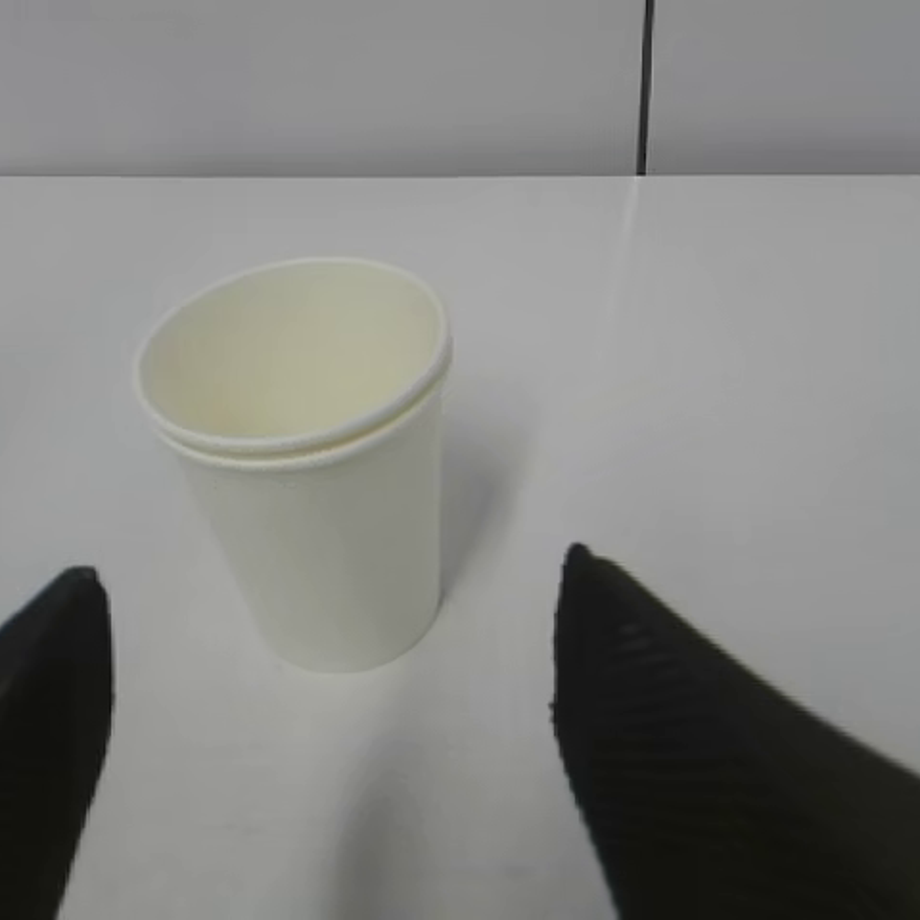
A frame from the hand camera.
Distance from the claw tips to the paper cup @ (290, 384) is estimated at fourteen centimetres.
